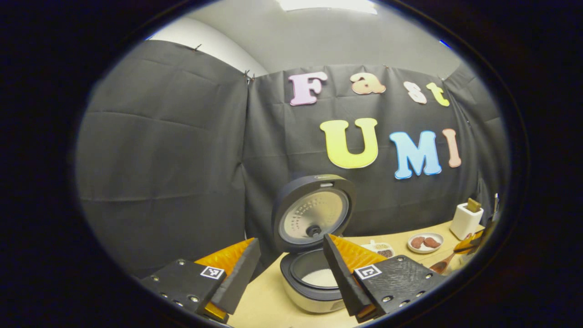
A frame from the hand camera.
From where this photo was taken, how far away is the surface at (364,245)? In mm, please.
Close to 576 mm.

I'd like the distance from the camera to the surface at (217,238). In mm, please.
Somewhere near 666 mm.

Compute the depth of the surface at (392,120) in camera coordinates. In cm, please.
Depth: 73.0 cm.

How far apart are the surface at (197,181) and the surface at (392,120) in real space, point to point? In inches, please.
Best guess: 48.6 in.

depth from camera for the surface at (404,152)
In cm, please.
It's about 68.4 cm away.

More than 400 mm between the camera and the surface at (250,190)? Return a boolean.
true

